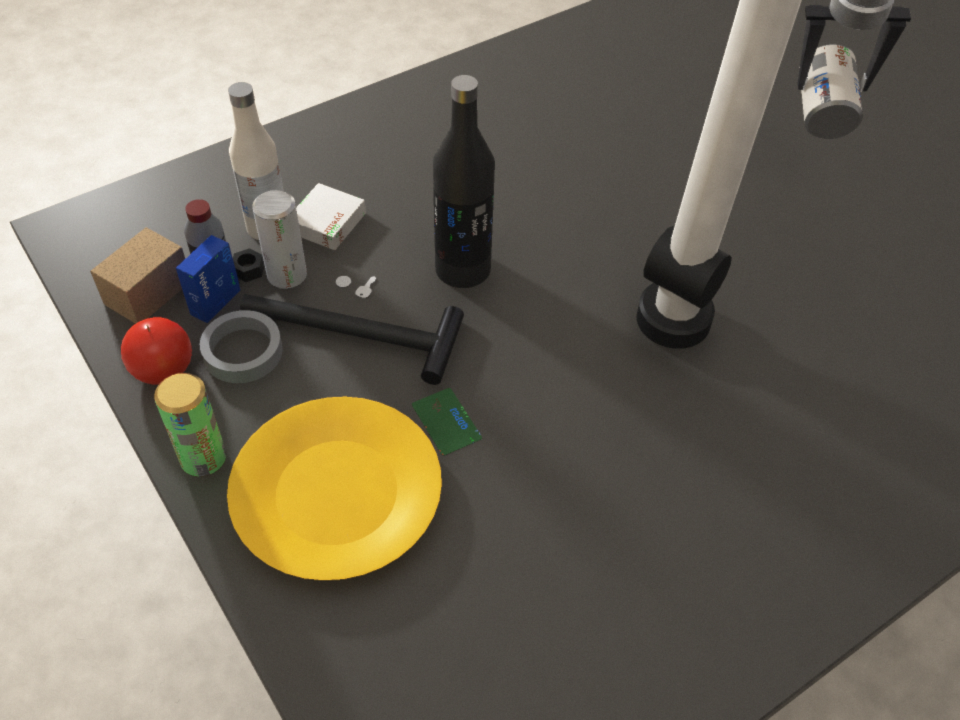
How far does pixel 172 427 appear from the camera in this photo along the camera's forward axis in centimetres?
107.5

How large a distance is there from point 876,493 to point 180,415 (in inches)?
30.96

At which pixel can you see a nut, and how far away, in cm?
[249,270], 133.2 cm

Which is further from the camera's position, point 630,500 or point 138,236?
point 138,236

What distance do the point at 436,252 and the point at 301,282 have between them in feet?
0.609

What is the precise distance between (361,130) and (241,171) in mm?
299

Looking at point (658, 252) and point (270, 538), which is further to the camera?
point (658, 252)

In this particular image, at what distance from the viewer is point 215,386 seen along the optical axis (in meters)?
1.236

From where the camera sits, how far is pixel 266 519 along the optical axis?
3.647 ft

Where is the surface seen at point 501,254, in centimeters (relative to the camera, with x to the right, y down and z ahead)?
(3.0, -14.6, 138.6)

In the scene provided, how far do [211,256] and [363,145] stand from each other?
1.224 ft

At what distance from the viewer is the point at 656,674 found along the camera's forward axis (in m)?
1.020

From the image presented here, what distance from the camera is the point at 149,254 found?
1284mm

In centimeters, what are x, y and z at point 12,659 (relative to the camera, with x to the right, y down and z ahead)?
(-76.3, 48.9, 163.6)

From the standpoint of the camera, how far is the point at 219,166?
1489mm

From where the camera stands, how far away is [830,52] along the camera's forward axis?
4.452 feet

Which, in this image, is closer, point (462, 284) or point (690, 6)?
point (462, 284)

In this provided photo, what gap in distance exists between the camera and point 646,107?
5.234 ft

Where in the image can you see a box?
[208, 278]
